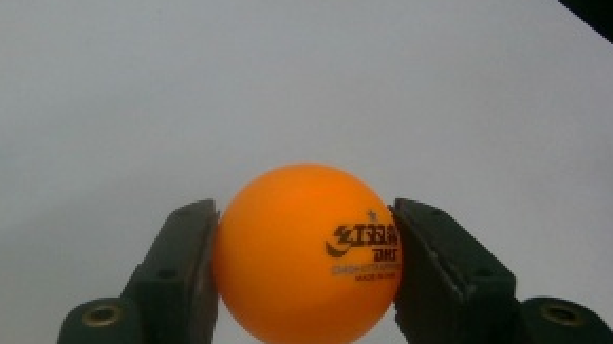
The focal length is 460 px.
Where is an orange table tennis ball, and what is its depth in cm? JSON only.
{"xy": [307, 256], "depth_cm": 7.1}
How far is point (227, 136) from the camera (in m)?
0.252
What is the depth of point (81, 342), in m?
0.061
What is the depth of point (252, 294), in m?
0.076
